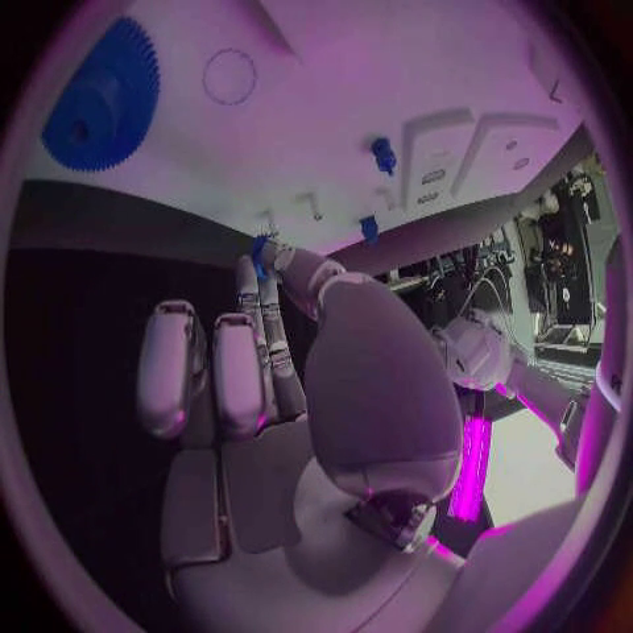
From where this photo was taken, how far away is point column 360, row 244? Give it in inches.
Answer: approximately 11.9 in
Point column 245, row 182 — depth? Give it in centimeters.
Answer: approximately 10.9 cm
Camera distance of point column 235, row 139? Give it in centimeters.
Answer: approximately 7.5 cm
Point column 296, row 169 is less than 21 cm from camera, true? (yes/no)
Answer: yes
